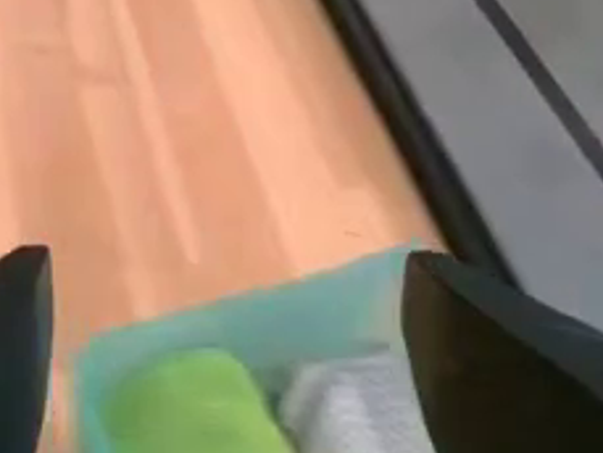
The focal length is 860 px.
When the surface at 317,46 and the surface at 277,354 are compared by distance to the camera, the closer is the surface at 277,354.
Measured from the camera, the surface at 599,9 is 254.3 cm away.
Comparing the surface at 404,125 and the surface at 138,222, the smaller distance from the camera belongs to the surface at 138,222.
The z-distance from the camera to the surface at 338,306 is 39.3 cm.
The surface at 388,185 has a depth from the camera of 53.2 cm.
